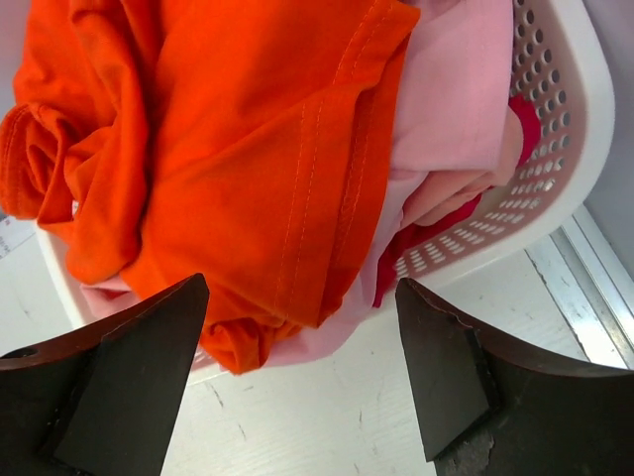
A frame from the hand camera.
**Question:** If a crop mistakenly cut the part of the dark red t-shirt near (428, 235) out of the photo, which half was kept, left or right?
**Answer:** left

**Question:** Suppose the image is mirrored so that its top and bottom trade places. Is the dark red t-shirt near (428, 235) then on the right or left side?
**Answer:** right

